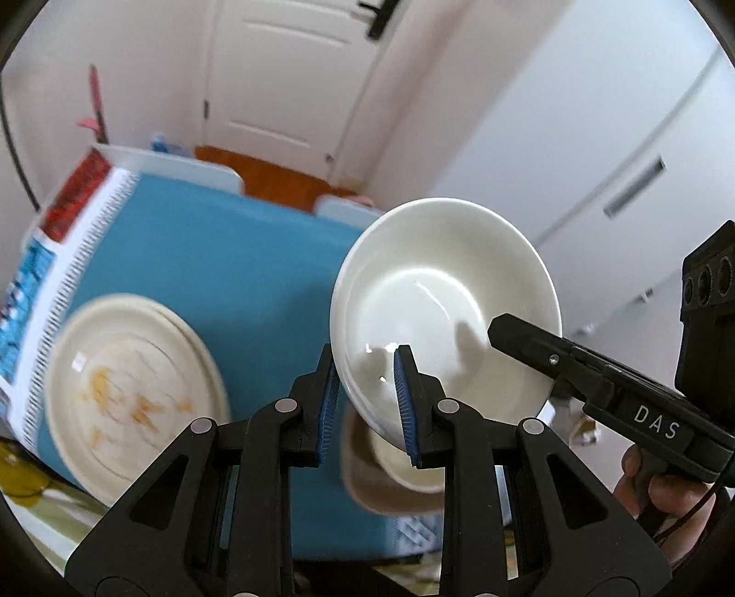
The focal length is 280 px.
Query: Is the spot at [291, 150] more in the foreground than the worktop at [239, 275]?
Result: no
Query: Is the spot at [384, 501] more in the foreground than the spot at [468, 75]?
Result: yes
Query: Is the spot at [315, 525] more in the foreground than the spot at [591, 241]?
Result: yes
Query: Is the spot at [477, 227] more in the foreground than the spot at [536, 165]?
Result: yes
